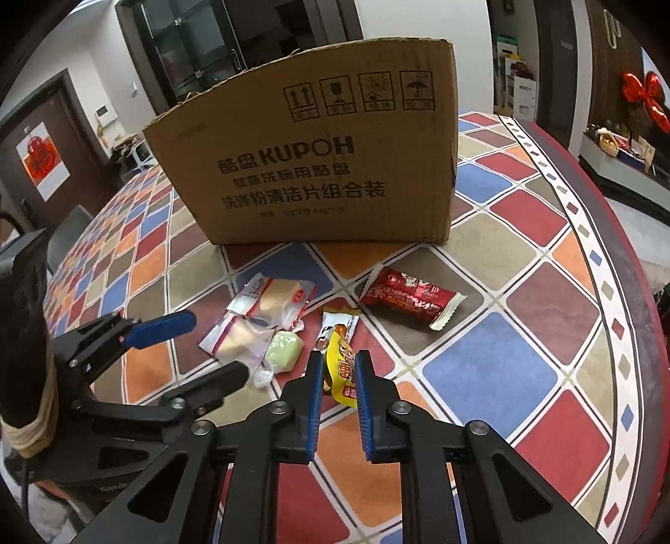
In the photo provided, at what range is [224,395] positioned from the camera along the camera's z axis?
0.386 feet

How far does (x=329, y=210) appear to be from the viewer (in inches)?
7.27

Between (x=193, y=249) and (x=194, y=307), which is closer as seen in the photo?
(x=194, y=307)

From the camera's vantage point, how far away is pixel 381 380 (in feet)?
0.310

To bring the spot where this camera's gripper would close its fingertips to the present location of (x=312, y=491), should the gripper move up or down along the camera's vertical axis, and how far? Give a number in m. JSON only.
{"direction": "down", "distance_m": 0.074}

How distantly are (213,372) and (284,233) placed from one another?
0.135m

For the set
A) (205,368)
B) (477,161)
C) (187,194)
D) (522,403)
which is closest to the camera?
(522,403)

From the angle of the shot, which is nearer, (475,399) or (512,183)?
(475,399)

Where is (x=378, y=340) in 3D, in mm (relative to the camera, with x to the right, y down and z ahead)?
(25, 32, 157)

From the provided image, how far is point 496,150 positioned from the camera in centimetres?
27.5

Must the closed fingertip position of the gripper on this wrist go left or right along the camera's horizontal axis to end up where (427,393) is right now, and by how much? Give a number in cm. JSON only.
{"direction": "right", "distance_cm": 4.8}

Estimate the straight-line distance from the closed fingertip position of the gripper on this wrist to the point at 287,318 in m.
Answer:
0.054

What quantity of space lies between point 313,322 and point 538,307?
16.0 cm

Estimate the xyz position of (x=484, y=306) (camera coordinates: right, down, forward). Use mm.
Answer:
(97, 12, 152)

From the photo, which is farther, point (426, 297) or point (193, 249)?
point (193, 249)

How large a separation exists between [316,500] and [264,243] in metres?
0.214

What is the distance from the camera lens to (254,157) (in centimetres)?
15.3

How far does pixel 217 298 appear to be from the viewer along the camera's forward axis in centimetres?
20.8

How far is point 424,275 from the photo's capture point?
0.178 meters

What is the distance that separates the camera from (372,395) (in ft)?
0.278

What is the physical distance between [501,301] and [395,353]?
82 mm

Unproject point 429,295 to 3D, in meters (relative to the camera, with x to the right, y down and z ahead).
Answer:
(0.054, 0.004, 0.148)

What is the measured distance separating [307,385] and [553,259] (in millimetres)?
210

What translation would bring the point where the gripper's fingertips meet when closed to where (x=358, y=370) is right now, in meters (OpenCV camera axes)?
(0.007, -0.003, -0.027)

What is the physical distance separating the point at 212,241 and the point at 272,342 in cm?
14.9

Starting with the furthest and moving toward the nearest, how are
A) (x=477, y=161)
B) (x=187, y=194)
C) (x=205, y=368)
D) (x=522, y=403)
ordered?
(x=477, y=161) → (x=187, y=194) → (x=205, y=368) → (x=522, y=403)

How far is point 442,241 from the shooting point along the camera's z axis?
187 mm
